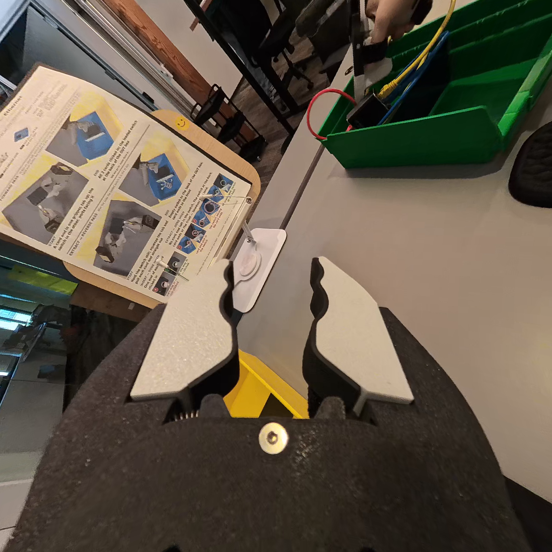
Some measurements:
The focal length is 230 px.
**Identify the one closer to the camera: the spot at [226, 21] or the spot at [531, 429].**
spot at [531, 429]

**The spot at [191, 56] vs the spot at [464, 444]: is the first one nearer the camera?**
No.

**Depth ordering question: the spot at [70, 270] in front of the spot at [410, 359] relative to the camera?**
No.

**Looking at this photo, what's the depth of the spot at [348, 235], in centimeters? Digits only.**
44.2

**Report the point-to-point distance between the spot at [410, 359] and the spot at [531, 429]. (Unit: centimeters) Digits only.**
26.4

